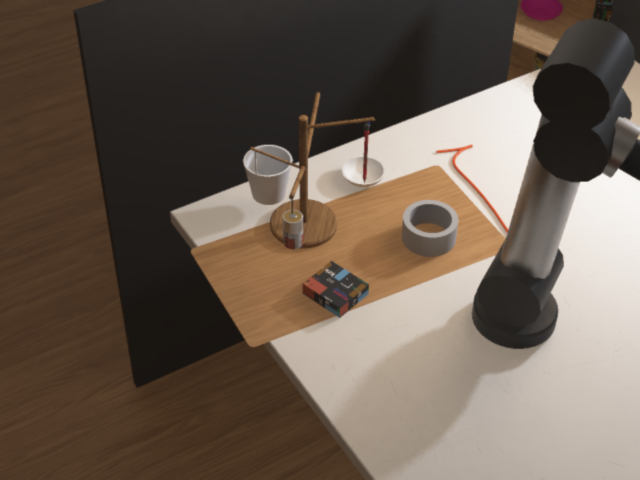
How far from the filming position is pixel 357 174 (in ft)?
7.292

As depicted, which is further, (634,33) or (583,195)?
(634,33)

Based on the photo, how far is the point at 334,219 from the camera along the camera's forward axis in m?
2.118

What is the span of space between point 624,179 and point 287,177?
65.3cm

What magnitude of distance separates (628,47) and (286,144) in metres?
1.208

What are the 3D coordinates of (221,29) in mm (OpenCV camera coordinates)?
(-201, -429, 2381)

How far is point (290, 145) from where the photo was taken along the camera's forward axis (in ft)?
8.859

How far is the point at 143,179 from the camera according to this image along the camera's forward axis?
8.267 feet

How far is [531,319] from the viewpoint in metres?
1.863

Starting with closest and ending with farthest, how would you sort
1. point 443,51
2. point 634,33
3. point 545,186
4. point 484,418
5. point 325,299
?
point 545,186 → point 484,418 → point 325,299 → point 634,33 → point 443,51

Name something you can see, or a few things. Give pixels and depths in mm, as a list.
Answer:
- cup [268,174]: 2145 mm

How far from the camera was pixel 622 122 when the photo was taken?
5.326ft

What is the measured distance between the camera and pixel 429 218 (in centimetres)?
212.4

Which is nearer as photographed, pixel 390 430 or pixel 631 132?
pixel 631 132

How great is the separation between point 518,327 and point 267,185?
50.8 cm

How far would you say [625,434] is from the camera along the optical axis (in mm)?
1797

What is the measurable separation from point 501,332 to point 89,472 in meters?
1.269

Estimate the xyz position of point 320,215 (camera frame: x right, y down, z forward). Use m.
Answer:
(0.001, -0.045, 2.125)
